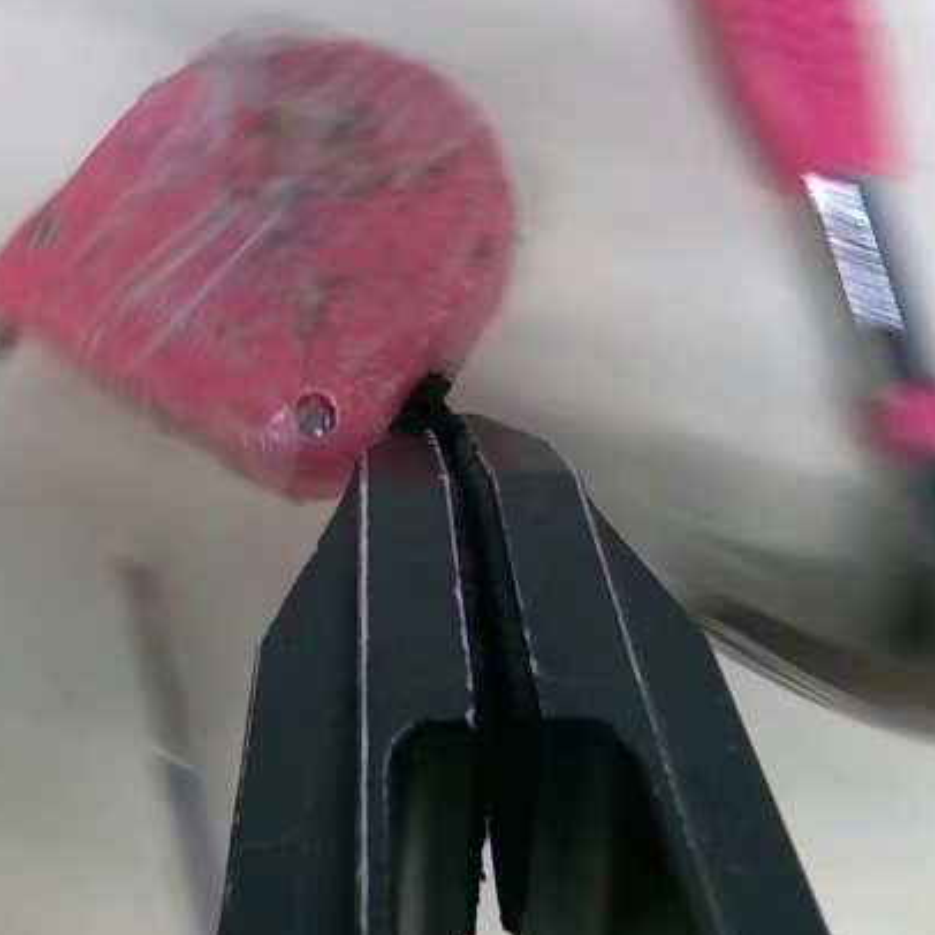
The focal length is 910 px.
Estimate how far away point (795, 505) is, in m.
0.121
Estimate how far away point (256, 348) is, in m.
0.100
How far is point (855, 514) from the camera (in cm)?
12.0
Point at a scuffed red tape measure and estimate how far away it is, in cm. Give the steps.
Location: (279, 245)
Edges: (140, 402), (441, 78)
Span in the image = sqrt((441 - 140)^2 + (402 - 78)^2) = 442 px
True span ≈ 5.3 cm
Distance from the camera = focal length * true span / span in the image = 910 * 5.3 / 442 = 10.9 cm
